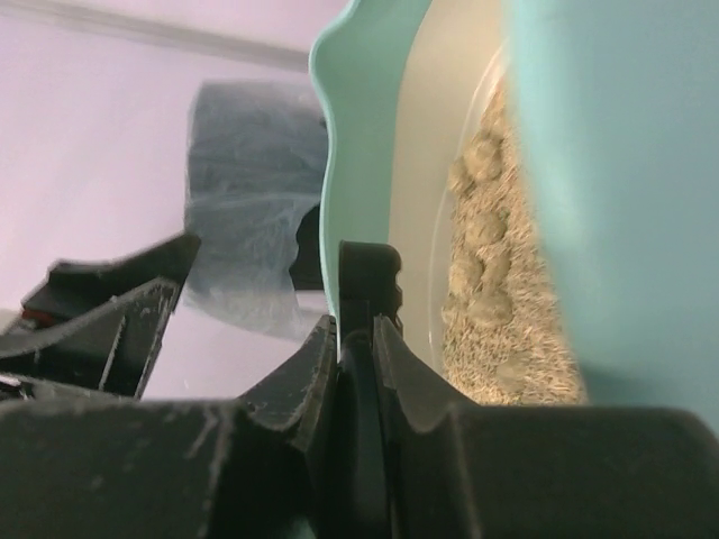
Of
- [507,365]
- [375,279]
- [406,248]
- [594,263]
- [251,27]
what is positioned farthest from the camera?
[251,27]

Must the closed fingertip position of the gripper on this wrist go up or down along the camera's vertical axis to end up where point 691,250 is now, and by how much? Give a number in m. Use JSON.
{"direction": "up", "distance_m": 0.022}

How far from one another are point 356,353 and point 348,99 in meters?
0.30

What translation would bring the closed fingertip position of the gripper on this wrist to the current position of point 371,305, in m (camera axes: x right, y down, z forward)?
(0.005, -0.004, 0.027)

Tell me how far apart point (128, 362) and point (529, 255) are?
0.950ft

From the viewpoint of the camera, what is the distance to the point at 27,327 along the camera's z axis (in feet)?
1.00

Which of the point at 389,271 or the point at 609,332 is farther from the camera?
the point at 389,271

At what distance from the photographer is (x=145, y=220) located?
2.710ft

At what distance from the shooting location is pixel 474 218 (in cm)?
38.4

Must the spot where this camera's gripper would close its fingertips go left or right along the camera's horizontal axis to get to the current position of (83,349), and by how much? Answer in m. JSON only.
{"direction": "left", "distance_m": 0.171}

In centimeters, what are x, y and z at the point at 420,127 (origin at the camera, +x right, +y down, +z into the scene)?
(5.6, -13.7, 41.2)

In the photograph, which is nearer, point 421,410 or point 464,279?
point 421,410

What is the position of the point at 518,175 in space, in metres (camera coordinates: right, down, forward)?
(0.127, -0.078, 0.352)

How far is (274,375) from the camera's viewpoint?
9.2 centimetres

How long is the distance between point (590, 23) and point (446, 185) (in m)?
0.32

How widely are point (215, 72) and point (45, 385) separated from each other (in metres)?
0.76

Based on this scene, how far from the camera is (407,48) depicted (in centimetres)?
38.3

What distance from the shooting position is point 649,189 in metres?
0.10

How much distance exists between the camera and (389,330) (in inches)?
4.95

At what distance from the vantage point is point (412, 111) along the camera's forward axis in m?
0.41

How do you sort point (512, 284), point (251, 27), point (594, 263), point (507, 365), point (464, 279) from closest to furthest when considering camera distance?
point (594, 263), point (507, 365), point (512, 284), point (464, 279), point (251, 27)

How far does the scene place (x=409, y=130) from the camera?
1.347 feet

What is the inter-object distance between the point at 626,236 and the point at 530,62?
0.150ft

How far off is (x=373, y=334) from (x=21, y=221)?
898 millimetres

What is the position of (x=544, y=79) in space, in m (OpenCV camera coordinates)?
(0.042, -0.044, 0.099)

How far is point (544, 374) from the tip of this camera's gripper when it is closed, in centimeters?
16.8

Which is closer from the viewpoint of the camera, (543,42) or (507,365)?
(543,42)
